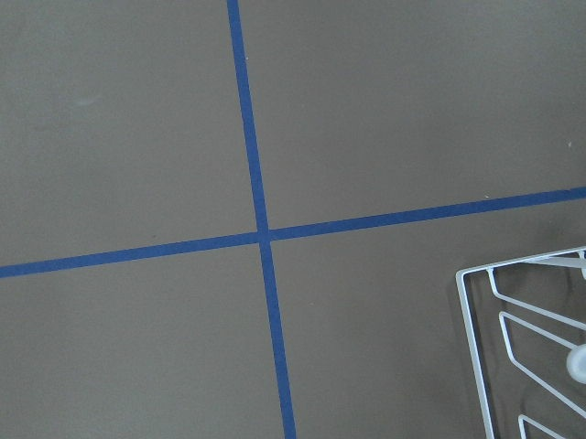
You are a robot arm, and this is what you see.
(1) Estimate the distance from the camera to the holder at pixel (470, 337). I need it in inches. A rough figure will do. Format: JSON
Solution: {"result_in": 14}
(2) Find the depth of point (515, 373). I need it in inches. A rough figure will do. Format: JSON
Solution: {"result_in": 14}
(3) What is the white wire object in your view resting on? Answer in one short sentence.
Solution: It is resting on a dark grey surface.
(4) Point (100, 15) is how far from the camera (inches)? A rough figure will do. Format: JSON
Solution: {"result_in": 15}
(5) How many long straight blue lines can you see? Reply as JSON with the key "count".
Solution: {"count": 2}
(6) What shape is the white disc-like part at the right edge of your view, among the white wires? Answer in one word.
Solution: Round
